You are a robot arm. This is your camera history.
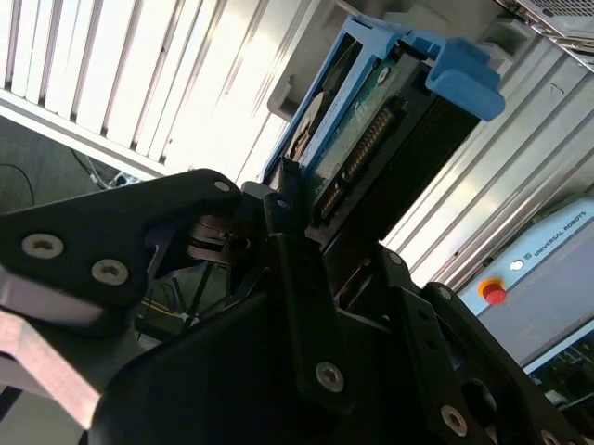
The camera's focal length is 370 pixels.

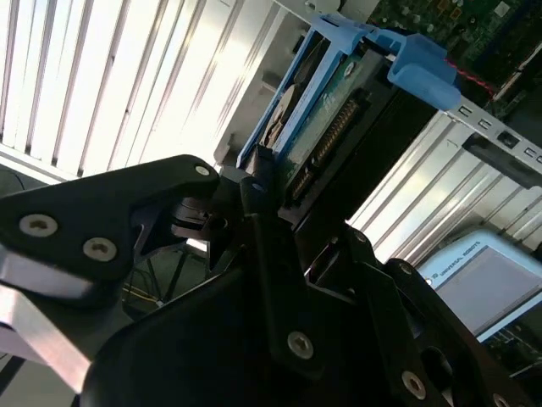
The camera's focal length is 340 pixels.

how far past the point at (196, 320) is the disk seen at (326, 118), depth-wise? 2.2 inches
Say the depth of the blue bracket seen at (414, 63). 3.9 inches
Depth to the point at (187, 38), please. 16.4 inches
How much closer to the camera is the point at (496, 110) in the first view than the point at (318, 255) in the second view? 1.3 inches
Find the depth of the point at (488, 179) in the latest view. 19.6 inches
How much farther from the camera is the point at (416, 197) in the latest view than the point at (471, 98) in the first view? 16.6 inches
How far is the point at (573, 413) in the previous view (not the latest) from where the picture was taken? 74.3 inches
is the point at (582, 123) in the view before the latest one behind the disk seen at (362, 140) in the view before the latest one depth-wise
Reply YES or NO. YES
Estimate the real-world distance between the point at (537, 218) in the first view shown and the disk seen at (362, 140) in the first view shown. 19.3 inches
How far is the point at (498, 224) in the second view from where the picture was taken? 21.1 inches
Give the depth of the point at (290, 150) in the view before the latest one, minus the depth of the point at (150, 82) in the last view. -10.0 inches
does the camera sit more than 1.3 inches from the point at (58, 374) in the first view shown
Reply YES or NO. YES
